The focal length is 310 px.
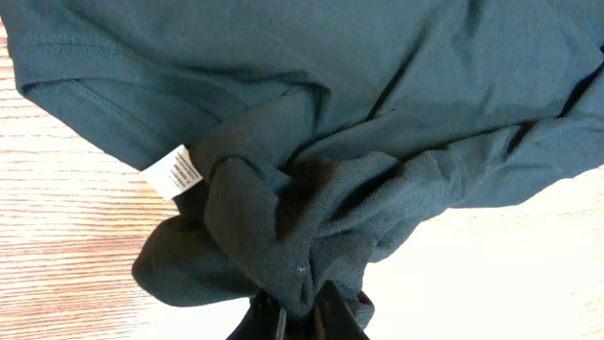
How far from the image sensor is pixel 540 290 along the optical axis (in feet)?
1.056

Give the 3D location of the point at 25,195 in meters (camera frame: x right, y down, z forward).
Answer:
(-0.173, 0.016, 0.192)

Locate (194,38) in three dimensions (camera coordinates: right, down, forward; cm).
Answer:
(-6.1, -7.4, 17.6)

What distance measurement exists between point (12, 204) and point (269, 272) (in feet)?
0.657

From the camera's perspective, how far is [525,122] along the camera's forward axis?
263mm

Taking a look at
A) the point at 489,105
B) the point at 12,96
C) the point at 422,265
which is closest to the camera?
the point at 12,96

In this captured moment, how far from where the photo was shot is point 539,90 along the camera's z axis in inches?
10.12

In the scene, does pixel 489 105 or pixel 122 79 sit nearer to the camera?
pixel 122 79

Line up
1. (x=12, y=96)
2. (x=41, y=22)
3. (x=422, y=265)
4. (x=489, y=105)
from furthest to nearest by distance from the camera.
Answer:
(x=422, y=265) → (x=489, y=105) → (x=12, y=96) → (x=41, y=22)

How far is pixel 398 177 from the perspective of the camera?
0.205 metres

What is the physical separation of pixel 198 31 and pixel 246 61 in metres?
0.031

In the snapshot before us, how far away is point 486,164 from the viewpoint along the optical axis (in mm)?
243

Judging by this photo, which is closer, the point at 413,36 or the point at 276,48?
the point at 276,48

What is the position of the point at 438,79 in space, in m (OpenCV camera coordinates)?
(0.102, -0.068, 0.232)

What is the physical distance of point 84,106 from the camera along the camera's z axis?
0.580 feet

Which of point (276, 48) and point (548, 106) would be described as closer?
point (276, 48)

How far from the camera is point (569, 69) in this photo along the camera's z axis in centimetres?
26.1

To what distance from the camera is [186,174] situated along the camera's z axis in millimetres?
197

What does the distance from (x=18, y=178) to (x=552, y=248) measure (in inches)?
18.07

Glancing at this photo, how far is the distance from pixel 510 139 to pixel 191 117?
250 millimetres

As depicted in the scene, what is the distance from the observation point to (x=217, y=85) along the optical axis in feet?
0.625

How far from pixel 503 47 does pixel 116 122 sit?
27.8 centimetres
